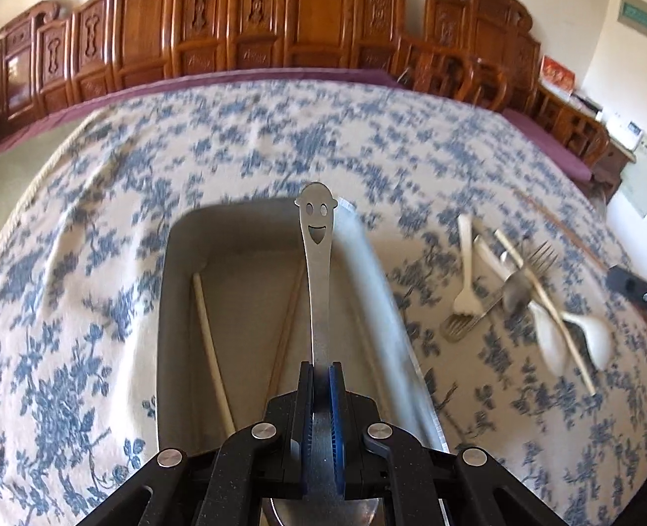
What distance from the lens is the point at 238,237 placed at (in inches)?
8.56

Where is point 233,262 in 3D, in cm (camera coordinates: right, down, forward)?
(-6.8, -0.2, 22.6)

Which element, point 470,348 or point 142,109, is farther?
point 142,109

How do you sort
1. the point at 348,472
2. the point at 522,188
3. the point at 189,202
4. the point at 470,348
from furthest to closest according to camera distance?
the point at 522,188 → the point at 189,202 → the point at 470,348 → the point at 348,472

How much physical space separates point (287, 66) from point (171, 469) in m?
1.298

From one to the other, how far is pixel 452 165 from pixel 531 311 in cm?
23.4

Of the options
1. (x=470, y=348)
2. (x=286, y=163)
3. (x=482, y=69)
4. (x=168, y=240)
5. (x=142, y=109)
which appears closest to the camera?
(x=168, y=240)

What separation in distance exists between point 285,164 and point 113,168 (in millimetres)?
224

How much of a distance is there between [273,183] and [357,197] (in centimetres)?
8.6

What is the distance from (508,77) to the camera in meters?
0.654

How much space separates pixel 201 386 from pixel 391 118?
0.477 metres

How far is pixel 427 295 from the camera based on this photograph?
23.1 cm

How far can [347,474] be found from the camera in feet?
0.203

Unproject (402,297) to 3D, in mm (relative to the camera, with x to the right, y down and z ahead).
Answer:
(60, 26, 226)

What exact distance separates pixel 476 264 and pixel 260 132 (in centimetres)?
31.0

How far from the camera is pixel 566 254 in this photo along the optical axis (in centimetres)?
30.2

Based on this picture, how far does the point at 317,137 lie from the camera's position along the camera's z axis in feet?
1.247

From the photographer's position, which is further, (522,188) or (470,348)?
(522,188)

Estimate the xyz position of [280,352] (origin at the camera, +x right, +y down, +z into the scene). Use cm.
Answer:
(-2.7, 5.6, 18.5)

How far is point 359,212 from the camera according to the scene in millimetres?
286

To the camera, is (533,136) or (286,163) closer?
(286,163)

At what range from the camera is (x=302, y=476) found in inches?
2.49

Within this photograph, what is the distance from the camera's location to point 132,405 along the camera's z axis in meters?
0.147
